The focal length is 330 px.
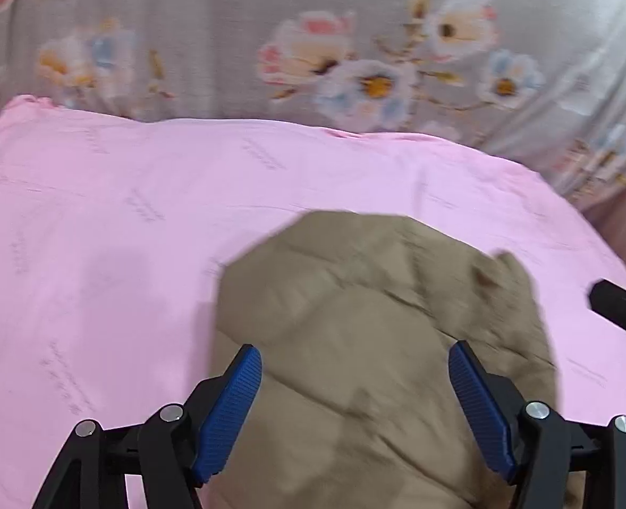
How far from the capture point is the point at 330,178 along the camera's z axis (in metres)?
0.58

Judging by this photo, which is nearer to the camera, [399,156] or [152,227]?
[152,227]

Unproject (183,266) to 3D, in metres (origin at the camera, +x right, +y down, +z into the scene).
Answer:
(-0.171, 0.015, 0.409)

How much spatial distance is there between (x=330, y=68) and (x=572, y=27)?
0.58m

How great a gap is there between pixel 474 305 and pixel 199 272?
32.7cm

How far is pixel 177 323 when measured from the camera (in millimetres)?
348

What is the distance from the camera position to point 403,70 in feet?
1.92

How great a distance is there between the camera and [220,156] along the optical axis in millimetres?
568

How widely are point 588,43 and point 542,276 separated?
1.940 feet

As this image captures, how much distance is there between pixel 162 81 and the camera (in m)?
0.56

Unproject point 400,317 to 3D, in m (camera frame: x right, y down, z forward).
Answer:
(0.062, 0.045, 0.224)

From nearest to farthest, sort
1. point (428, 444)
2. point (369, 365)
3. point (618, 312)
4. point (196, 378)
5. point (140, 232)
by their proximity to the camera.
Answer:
point (618, 312) → point (428, 444) → point (369, 365) → point (196, 378) → point (140, 232)

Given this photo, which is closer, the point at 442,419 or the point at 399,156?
the point at 442,419

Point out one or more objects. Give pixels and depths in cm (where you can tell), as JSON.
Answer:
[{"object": "tan quilted jacket", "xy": [379, 391]}, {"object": "pink sheet", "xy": [87, 242], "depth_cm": 39.3}]

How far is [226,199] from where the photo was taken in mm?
508

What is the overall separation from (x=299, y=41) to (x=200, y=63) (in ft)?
0.66

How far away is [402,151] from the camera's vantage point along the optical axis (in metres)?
0.70

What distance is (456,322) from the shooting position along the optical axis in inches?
8.34
